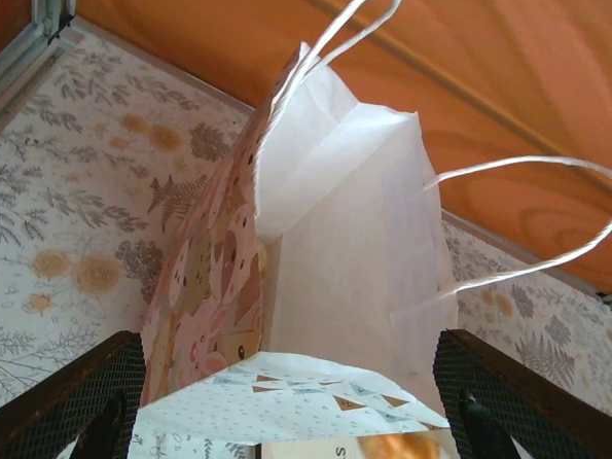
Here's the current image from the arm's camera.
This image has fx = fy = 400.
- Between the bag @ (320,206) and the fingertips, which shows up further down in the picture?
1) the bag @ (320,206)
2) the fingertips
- 2) the fingertips
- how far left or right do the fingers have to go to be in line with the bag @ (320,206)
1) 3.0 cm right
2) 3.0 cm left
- 1) 3.0 cm right
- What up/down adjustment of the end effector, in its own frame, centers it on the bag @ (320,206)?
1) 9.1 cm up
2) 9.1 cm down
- 2) 9.1 cm down
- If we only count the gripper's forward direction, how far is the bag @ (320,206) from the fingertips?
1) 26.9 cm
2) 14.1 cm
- 1) 26.9 cm
